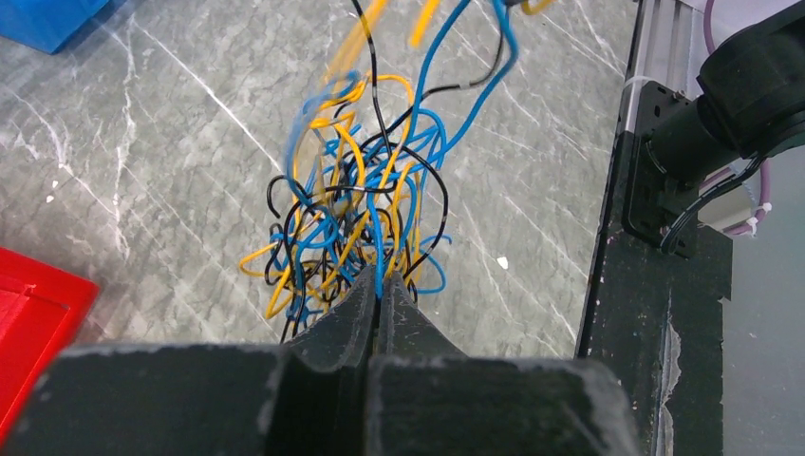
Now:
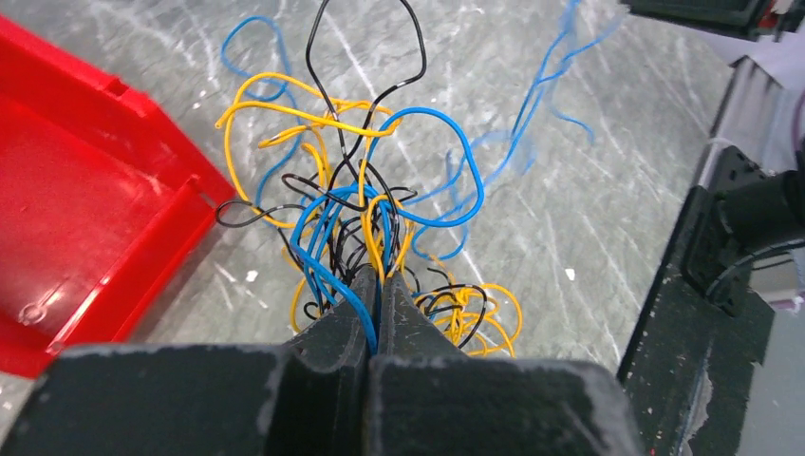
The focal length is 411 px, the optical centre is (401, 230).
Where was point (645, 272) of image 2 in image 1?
[585, 237]
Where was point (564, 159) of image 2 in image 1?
[473, 143]
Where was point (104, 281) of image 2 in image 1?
out of view
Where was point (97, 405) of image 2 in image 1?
on the gripper
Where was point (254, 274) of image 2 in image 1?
hidden
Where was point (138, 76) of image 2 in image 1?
out of view
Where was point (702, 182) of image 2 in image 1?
[628, 126]
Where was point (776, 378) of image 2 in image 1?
[747, 309]
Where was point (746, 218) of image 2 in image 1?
[676, 153]
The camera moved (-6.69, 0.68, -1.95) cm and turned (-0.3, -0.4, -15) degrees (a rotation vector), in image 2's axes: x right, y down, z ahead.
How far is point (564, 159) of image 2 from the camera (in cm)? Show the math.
Same point in image 1: (473, 143)
Lens distortion: small
With the camera's turn undone = (473, 143) rotated by (0.3, 0.4, 15) degrees = (496, 163)
Parallax in x = 496 - 564 = -68 px
Pixels from centre = 496 - 401 = 95 px
Depth = (focal length * move right - pixels from centre * move ahead) / parallax = (411 * (-6.69) - 95 * (-1.95)) / (-68) = (-2749.59 - (-185.25)) / (-68) = -2564.34 / (-68) = 37.7 cm
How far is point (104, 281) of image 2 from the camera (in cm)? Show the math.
Same point in image 1: out of view, so can't triangulate
Depth ≈ 18.5 cm
